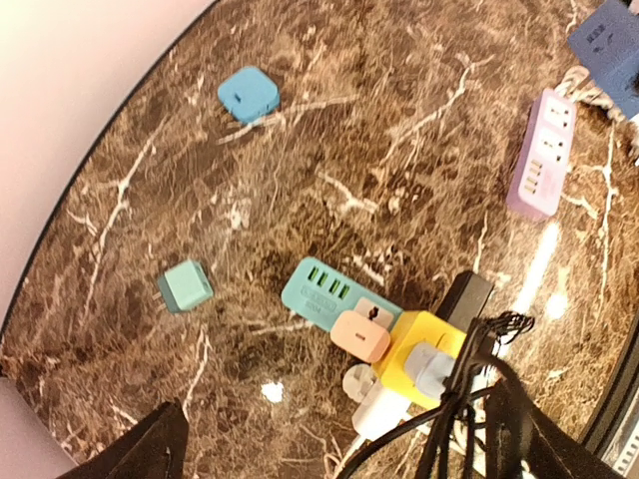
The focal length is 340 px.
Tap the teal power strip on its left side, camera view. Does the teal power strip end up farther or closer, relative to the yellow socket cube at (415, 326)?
closer
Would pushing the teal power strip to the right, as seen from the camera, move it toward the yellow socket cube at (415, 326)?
yes
